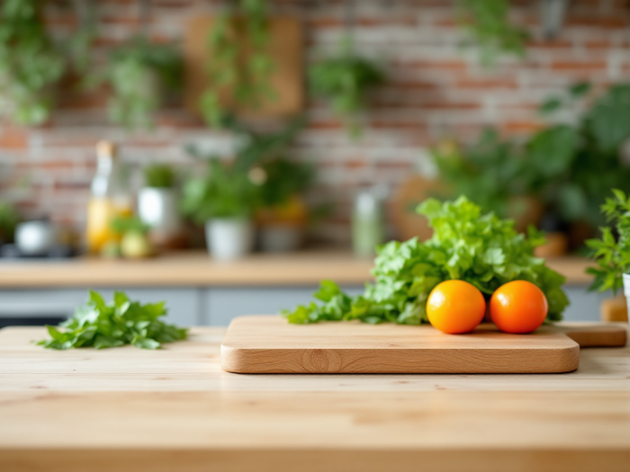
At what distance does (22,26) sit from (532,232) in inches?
89.8

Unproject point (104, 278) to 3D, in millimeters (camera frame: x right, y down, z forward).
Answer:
(-696, 140, 2213)

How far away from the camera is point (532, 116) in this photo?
2.87 m

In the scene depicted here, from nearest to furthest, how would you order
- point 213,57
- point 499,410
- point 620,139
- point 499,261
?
1. point 499,410
2. point 499,261
3. point 620,139
4. point 213,57

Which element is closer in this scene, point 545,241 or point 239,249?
point 545,241

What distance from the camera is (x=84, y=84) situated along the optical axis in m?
2.83

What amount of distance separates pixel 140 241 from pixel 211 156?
0.50 metres

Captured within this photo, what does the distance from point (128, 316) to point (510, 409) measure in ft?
2.33

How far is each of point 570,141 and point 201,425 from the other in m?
2.05

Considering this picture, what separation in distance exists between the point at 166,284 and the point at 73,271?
1.03 feet

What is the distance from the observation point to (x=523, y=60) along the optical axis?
9.34 feet

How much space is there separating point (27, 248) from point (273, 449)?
6.91 ft

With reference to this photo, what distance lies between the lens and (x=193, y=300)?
2240 millimetres

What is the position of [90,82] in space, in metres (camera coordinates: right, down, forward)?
(-0.94, -0.64, 2.78)

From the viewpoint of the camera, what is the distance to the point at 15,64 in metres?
2.72

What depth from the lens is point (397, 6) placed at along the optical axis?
2.84 meters

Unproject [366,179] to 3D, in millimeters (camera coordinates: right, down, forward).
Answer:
(225, -246, 2900)

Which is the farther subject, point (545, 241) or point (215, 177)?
point (215, 177)

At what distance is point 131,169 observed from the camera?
2.90 meters

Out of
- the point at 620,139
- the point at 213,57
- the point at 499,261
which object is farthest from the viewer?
the point at 213,57

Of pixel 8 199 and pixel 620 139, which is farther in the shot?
pixel 8 199

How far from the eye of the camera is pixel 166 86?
111 inches

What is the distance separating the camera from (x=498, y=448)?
0.72 m
